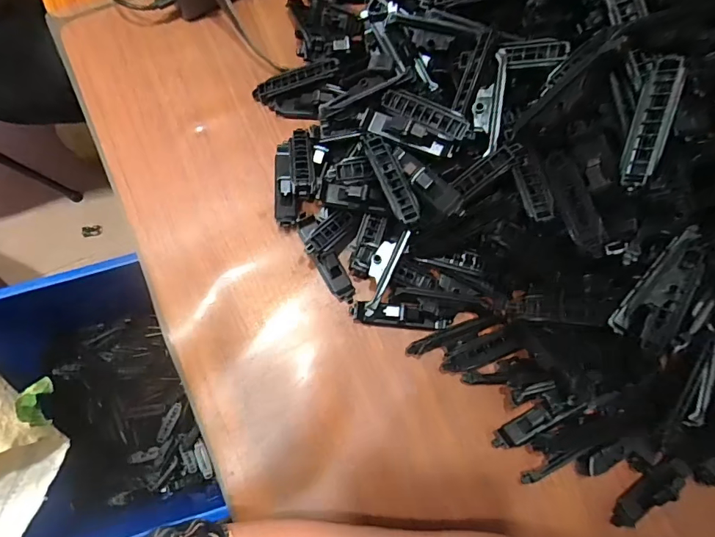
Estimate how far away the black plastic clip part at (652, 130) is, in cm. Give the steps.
Endpoints: (673, 55), (631, 189)
True size ≈ 8.4 cm
Apparent size = sqrt((673 - 631)^2 + (189 - 55)^2) = 140 px
Focal length ≈ 440 px
Depth = focal length * true size / apparent size = 440 * 8.4 / 140 = 26.4 cm
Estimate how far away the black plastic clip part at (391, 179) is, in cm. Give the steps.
Endpoints: (368, 133), (412, 224)
True size ≈ 7.7 cm
Apparent size = sqrt((412 - 368)^2 + (224 - 133)^2) = 101 px
Depth = focal length * true size / apparent size = 440 * 7.7 / 101 = 33.5 cm
